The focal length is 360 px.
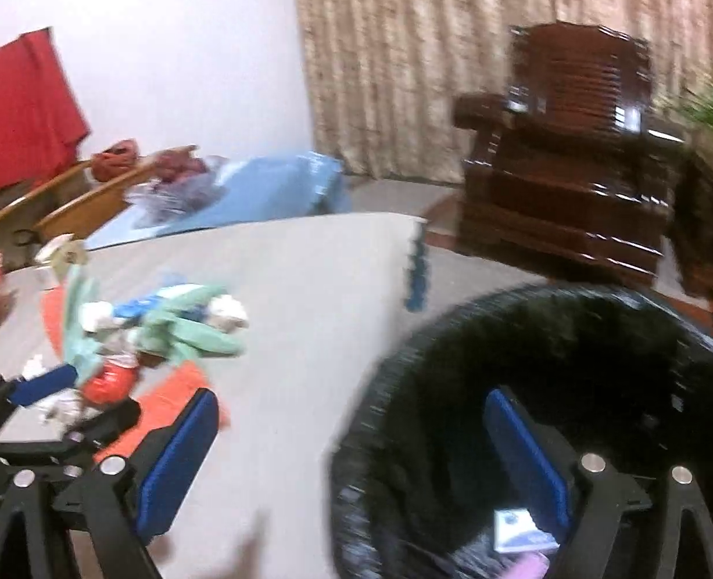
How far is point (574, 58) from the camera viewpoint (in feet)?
3.85

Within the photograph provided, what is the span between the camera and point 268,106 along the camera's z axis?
7.120 feet

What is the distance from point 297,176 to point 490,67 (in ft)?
4.77

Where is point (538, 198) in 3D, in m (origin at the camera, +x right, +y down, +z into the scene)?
(0.620, -0.308, 1.075)

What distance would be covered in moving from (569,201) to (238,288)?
3.490 ft

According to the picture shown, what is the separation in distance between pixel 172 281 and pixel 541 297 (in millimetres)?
478

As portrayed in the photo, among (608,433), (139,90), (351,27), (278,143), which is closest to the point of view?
(608,433)

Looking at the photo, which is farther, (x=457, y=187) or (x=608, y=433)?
(x=457, y=187)

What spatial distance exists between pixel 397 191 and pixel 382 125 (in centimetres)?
50.7

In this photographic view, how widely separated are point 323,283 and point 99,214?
4.317ft

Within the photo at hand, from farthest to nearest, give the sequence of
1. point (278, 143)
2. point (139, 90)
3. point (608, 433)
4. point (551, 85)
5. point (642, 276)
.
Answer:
1. point (278, 143)
2. point (139, 90)
3. point (551, 85)
4. point (642, 276)
5. point (608, 433)

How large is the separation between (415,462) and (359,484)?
0.09 meters

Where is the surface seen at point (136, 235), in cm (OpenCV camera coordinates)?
(-49.7, -12.3, 69.4)

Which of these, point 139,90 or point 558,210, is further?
point 139,90

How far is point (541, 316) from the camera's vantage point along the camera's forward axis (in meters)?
0.29

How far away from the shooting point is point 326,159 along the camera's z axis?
3.554 feet

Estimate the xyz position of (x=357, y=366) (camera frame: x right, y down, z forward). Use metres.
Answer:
(0.001, 0.065, 0.298)

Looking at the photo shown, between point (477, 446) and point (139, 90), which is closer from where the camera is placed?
point (477, 446)

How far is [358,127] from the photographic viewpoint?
233.2cm

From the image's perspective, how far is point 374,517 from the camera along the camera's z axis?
16.9 cm

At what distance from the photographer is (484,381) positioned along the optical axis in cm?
29.8

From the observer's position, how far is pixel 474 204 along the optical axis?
1257 mm

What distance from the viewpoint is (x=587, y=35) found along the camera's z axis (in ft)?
3.53
